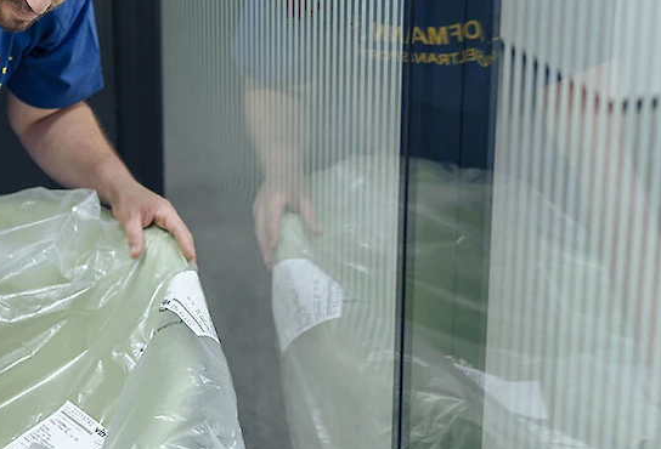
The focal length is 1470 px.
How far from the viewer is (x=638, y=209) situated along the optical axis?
3.84 feet

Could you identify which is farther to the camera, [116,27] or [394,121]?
[116,27]

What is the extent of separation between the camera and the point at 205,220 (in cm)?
215

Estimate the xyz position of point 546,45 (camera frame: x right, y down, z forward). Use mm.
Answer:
(182, -152, 1250)

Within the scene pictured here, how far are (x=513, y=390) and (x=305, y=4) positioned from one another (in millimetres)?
552

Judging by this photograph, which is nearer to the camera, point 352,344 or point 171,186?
point 352,344

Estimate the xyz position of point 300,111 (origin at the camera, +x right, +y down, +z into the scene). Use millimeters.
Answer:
(-36, -136, 1761)

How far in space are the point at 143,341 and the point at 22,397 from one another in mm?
170

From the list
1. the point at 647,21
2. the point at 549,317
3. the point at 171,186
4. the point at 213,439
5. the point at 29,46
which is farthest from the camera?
the point at 171,186

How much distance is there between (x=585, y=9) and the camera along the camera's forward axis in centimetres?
119

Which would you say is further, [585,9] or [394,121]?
[394,121]

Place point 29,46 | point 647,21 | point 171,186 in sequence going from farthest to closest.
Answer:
point 171,186 > point 29,46 > point 647,21

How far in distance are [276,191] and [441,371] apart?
1.46 ft

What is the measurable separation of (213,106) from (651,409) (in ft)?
3.37

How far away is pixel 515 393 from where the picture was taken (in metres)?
1.39

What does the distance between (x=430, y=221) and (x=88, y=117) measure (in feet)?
2.66

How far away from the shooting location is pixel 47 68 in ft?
6.63

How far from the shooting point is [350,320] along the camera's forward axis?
1.70 metres

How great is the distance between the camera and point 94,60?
2.06 metres

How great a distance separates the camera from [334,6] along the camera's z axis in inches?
64.1

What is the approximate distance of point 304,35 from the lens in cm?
172

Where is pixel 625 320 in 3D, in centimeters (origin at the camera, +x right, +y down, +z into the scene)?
(24, 8, 122)

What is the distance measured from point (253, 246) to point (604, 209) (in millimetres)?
806
